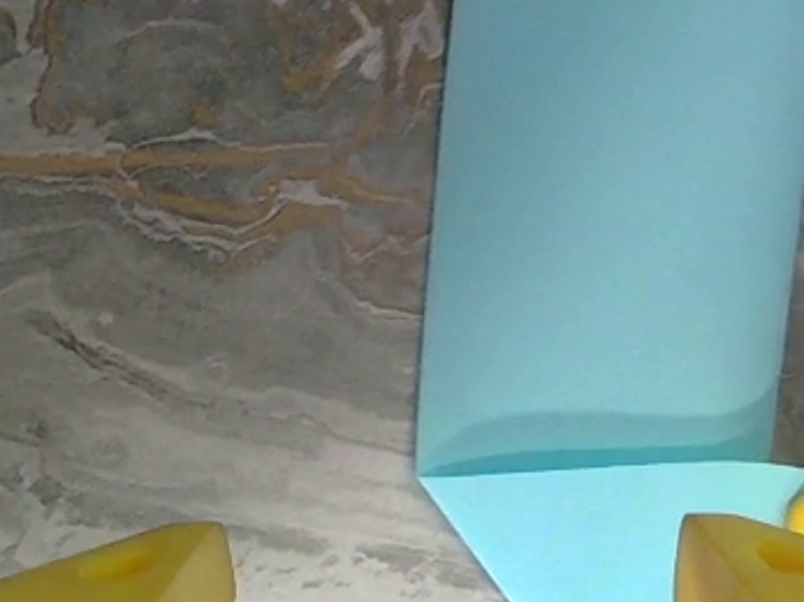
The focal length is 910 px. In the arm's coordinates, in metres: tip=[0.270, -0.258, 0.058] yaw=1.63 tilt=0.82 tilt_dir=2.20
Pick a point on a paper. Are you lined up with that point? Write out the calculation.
Paper: at (633, 61)
Going straight down, the gripper lands at: (242, 471)
Gap right in the picture ≈ 0.082 m
Gap up in the picture ≈ 0.062 m
Picture right, in the arm's axes = (cos(yaw), sin(yaw)) = (cos(1.63), sin(1.63)) = (-0.059, 0.998)
Picture up, in the arm's axes = (-sin(yaw), cos(yaw)) = (-0.998, -0.059)
Move = gap right * picture right + gap up * picture up = 0.082 * (-0.059, 0.998) + 0.062 * (-0.998, -0.059) = (-0.067, 0.078) m
New position = tip + move = (0.270, -0.258) + (-0.067, 0.078) = (0.203, -0.180) m
Distance to move = sqrt((-0.067)^2 + 0.078^2) = 0.103 m
Lined up (within 0.02 m)? 0.103 >= 0.02, so no
